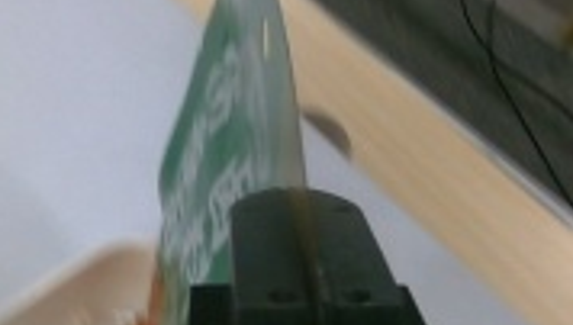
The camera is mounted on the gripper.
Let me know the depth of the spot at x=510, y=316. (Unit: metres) About 0.358 metres.
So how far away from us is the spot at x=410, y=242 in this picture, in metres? About 0.370 metres.
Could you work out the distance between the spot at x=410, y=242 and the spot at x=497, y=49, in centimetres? About 120.8 centimetres.
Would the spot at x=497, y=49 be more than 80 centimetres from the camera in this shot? Yes.
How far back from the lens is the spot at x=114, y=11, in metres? About 0.420 metres.
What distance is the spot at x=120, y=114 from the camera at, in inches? About 14.8 inches.
